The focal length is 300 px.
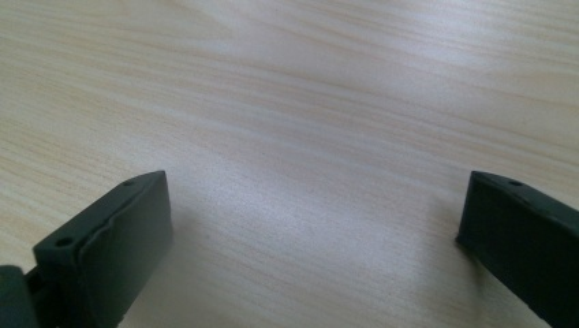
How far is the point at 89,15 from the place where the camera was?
15.4cm

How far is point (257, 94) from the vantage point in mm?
131

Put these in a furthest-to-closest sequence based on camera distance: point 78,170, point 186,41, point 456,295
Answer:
point 186,41
point 78,170
point 456,295

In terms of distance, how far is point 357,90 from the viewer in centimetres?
13.0

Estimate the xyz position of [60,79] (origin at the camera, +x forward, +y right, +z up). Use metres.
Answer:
(0.137, -0.106, 0.039)

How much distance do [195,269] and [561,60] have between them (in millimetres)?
177

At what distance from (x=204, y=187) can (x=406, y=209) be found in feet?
0.25

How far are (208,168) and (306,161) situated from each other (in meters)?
0.04

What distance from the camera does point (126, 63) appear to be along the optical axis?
14.0 cm

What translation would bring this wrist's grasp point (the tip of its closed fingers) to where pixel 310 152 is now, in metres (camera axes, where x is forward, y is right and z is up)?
(0.007, 0.000, 0.011)

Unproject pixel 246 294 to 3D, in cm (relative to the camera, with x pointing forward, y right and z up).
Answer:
(9.8, -1.4, -4.3)

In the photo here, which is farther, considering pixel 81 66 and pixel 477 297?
pixel 81 66

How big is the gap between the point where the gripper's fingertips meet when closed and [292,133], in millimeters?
23

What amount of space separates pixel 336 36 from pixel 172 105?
3.26 inches

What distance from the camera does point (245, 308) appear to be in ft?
0.32

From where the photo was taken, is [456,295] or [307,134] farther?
[307,134]

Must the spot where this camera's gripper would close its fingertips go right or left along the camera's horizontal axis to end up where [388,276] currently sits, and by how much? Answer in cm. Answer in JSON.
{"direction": "right", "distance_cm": 2.5}

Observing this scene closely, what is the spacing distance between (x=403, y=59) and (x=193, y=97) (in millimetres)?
96

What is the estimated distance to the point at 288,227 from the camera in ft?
0.35

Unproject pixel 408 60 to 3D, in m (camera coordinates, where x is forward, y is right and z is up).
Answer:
(0.134, 0.054, 0.047)

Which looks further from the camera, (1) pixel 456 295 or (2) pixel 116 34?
(2) pixel 116 34

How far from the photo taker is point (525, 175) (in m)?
0.11

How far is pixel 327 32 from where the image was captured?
0.14 m

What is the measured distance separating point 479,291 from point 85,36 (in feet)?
0.67

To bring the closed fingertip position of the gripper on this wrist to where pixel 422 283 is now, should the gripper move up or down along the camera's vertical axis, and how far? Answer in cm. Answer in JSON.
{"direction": "down", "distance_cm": 3.3}

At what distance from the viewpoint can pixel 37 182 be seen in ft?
0.38

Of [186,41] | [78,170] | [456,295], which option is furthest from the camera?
[186,41]
